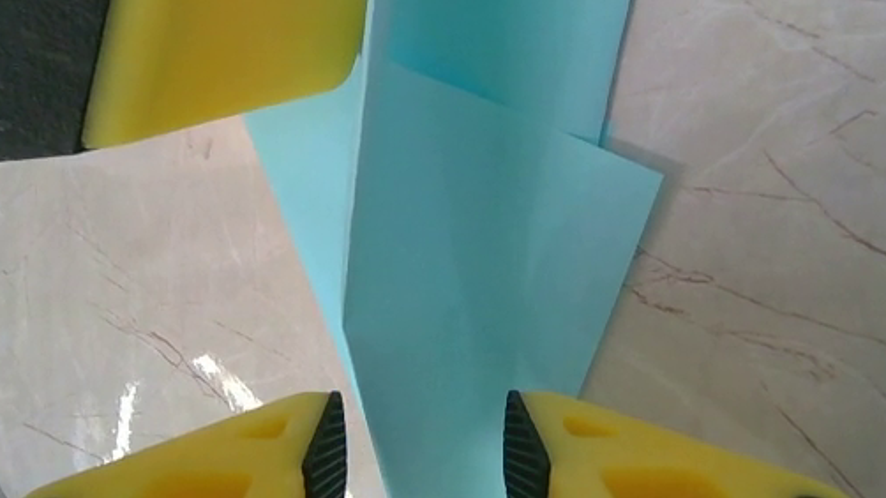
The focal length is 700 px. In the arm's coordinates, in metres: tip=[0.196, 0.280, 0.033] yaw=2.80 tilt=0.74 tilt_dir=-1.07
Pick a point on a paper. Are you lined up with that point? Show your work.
Paper: at (466, 233)
Where the gripper would land if it went straight down: (505, 381)
Gap right in the image: about -0.006 m
Gap up in the image: about 0.023 m
Image right, in the arm's axes = (cos(yaw), sin(yaw)) = (cos(2.80), sin(2.80)) = (-0.942, 0.335)
Image up, in the arm's axes = (-sin(yaw), cos(yaw)) = (-0.335, -0.942)
Move = gap right * image right + gap up * image up = -0.006 * (-0.942, 0.335) + 0.023 * (-0.335, -0.942) = (-0.002, -0.024) m
New position = tip + move = (0.196, 0.280) + (-0.002, -0.024) = (0.194, 0.256) m
Length of the move = sqrt((-0.002)^2 + (-0.024)^2) = 0.024 m
Lined up (within 0.02 m)? 0.024 >= 0.02, so no
